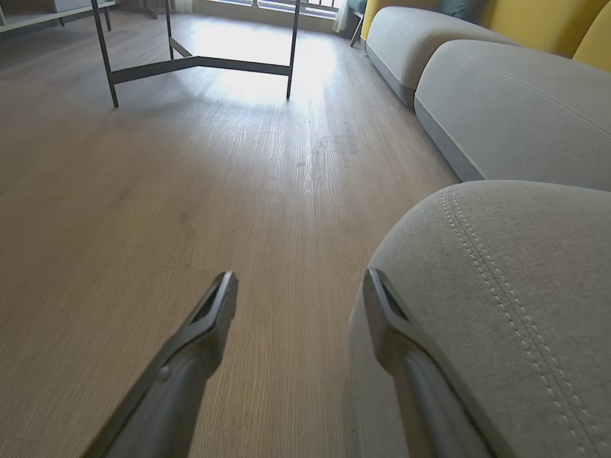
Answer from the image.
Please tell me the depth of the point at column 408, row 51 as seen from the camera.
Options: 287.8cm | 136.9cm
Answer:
136.9cm
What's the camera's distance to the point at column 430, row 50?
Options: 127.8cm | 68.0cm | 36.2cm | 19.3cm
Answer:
127.8cm
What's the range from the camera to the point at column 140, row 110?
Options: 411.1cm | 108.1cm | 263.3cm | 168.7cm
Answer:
108.1cm
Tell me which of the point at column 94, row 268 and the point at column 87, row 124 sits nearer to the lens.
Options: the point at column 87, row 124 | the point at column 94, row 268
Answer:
the point at column 94, row 268
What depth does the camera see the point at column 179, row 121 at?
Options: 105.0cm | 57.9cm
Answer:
105.0cm
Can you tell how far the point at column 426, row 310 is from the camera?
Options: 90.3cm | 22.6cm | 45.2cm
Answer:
22.6cm
